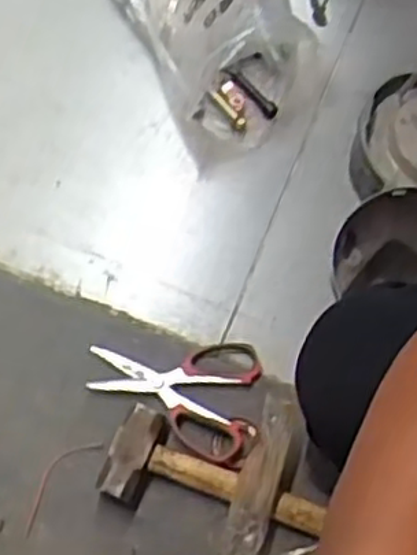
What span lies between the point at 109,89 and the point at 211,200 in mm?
195

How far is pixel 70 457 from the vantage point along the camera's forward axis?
0.949 metres

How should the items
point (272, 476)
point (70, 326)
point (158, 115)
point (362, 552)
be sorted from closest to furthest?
point (362, 552) → point (272, 476) → point (70, 326) → point (158, 115)

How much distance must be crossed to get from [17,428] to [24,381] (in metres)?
0.053

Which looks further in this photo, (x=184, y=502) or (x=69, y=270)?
(x=69, y=270)

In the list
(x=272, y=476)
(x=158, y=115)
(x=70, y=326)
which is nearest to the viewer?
(x=272, y=476)

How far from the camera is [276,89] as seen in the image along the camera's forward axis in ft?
3.716

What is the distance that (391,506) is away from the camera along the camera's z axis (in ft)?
1.095

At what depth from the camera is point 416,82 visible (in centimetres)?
105.5

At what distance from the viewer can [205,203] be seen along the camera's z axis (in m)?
1.063

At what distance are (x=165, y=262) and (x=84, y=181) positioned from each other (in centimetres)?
14.5

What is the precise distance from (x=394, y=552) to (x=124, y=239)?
76.5 centimetres

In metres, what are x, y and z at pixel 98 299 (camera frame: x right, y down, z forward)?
(-0.131, 0.027, 1.020)

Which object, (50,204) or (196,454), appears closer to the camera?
(196,454)

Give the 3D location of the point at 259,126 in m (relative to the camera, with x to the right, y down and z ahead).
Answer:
(0.064, -0.186, 1.083)

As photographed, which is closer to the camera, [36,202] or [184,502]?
[184,502]

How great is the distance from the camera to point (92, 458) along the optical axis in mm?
946

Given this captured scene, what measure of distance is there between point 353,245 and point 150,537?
1.291 ft

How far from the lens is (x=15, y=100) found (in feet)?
3.575

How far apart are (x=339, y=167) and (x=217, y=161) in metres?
0.151

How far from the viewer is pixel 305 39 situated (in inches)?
39.57

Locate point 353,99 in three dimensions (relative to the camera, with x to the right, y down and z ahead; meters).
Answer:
(0.183, -0.224, 1.101)

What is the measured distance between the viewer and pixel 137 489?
0.925 m
